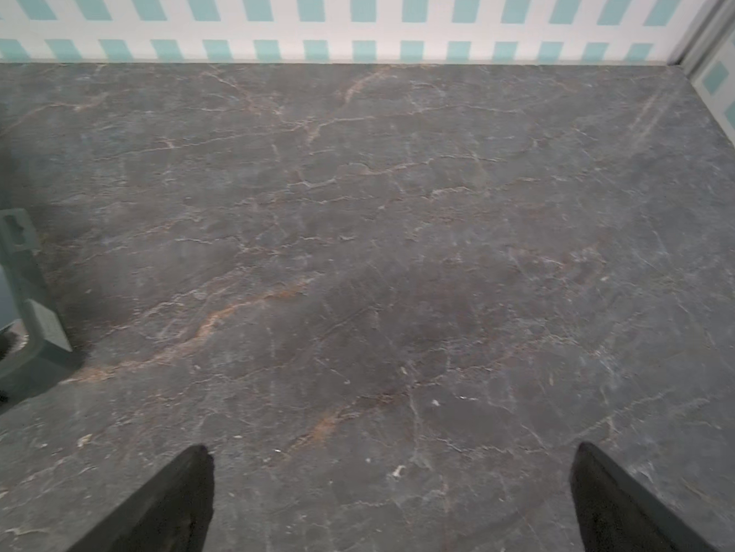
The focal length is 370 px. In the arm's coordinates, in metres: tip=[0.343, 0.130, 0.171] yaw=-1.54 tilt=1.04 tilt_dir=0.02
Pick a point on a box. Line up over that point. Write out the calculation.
Box: pixel (14, 263)
Going straight down, the gripper lands at: (384, 498)
Gap right in the picture ≈ -0.244 m
Gap up in the picture ≈ 0.126 m
Picture right, in the arm's axes = (cos(yaw), sin(yaw)) = (cos(-1.54), sin(-1.54)) = (0.031, -1.000)
Picture up, in the arm's axes = (-sin(yaw), cos(yaw)) = (1.000, 0.031)
Move = gap right × picture right + gap up × picture up = -0.244 × (0.031, -1.000) + 0.126 × (1.000, 0.031) = (0.118, 0.248) m
Target = tip + move = (0.343, 0.130) + (0.118, 0.248) = (0.461, 0.378) m
Length of the move = √(0.118² + 0.248²) = 0.275 m
Lined up before the move (within 0.02 m)? 0.275 ≥ 0.02, so no
